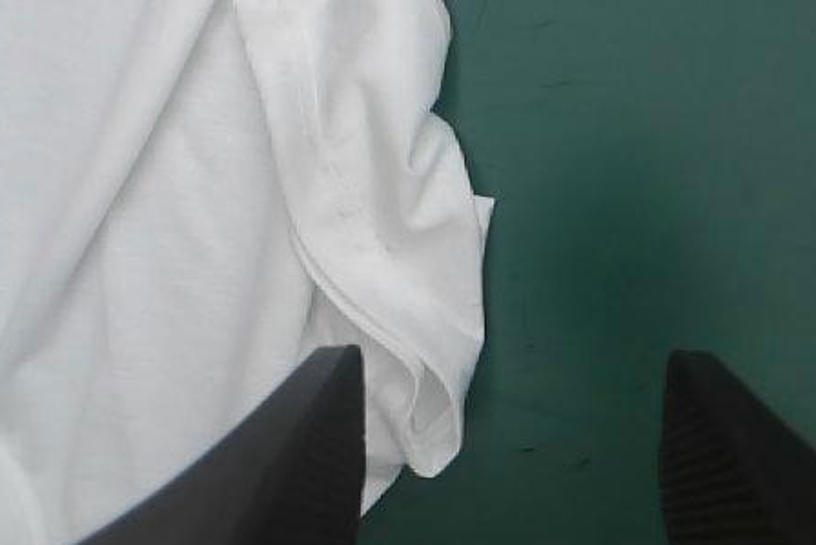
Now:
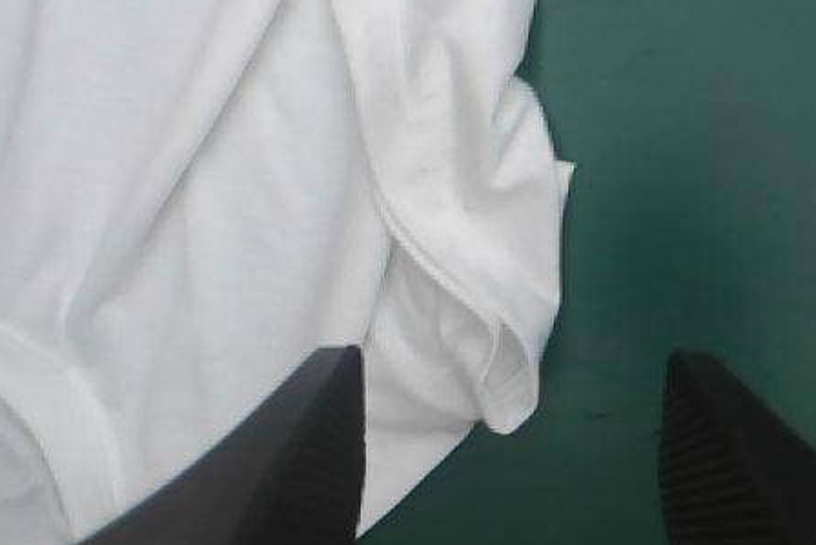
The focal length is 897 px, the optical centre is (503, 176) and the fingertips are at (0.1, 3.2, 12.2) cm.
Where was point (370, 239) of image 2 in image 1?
[291, 286]
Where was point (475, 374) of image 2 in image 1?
[399, 417]
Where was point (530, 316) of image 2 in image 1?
[453, 355]
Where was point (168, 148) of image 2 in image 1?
[82, 201]
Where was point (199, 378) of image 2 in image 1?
[122, 437]
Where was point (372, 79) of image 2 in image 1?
[287, 123]
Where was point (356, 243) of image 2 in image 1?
[277, 290]
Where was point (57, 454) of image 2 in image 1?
out of view
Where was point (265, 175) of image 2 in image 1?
[182, 225]
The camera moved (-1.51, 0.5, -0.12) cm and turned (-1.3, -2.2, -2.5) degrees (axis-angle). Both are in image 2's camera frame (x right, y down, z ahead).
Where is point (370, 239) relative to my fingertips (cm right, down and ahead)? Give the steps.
Same point in image 1: (291, 286)
Lens distortion: small
With the camera's turn undone = (291, 286) rotated by (1.3, 2.2, 2.5) degrees = (323, 256)
Parallax in x = 323 - 370 = -47 px
Pixels from centre = 323 - 503 = -180 px
Depth = (focal length × move right - pixels from centre × move ahead) / parallax = (897 × (-1.51) - (-180) × (-0.12)) / (-47) = (-1354.47 - 21.6) / (-47) = -1376.07 / (-47) = 29.3 cm
Right of the camera = (x - centre x) × depth / focal length = (370 - 503) × 29.3 / 897 = -4.3 cm
Down from the camera = (y - centre y) × depth / focal length = (239 - 176) × 29.3 / 897 = 2.1 cm
Offset = (right, down, depth) - fingertips = (-4.3, 2.1, 29.3) - (0.1, 3.2, 12.2) = (-4.4, -1.1, 17.1) cm
Between the fingers? no
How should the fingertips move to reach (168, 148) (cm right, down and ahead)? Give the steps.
Same point in image 1: (82, 201)
Lens distortion: small
With the camera's turn undone = (82, 201) rotated by (1.3, 2.2, 2.5) degrees = (123, 163)
Parallax in x = 123 - 168 = -45 px
Pixels from centre = 123 - 503 = -380 px
Depth = (focal length × move right - pixels from centre × move ahead) / parallax = (897 × (-1.51) - (-380) × (-0.12)) / (-45) = (-1354.47 - 45.6) / (-45) = -1400.07 / (-45) = 31.1 cm
Right of the camera = (x - centre x) × depth / focal length = (168 - 503) × 31.1 / 897 = -11.6 cm
Down from the camera = (y - centre y) × depth / focal length = (148 - 176) × 31.1 / 897 = -1.0 cm
Offset = (right, down, depth) - fingertips = (-11.6, -1.0, 31.1) - (0.1, 3.2, 12.2) = (-11.7, -4.2, 18.9) cm
Between the fingers? no
